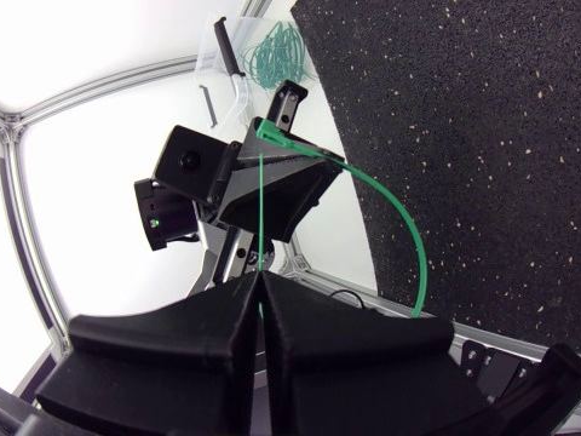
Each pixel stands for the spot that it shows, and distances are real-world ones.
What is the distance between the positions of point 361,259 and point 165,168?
0.46 meters

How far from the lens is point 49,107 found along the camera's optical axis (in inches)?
19.89

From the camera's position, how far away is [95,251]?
62.4 centimetres

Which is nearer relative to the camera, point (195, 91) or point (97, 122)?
point (97, 122)

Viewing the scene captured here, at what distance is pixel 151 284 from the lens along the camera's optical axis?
697 millimetres

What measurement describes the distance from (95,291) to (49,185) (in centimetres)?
33.5

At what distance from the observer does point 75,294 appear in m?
0.60

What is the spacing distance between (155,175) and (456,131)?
309 millimetres

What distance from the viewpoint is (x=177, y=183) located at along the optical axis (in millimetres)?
179

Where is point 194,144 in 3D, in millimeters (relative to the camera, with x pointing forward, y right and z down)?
(183, -68, -52)

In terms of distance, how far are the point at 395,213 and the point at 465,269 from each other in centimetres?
14.4

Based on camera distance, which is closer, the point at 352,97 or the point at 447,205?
the point at 447,205

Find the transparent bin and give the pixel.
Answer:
[237, 47]

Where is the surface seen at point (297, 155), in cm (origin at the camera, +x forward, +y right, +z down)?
(12.0, 0.3, -2.7)

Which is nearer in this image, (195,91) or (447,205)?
(447,205)

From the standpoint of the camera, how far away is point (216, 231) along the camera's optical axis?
258 millimetres

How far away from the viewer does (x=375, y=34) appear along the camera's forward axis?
0.986 feet

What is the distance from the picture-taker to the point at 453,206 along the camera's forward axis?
1.004ft
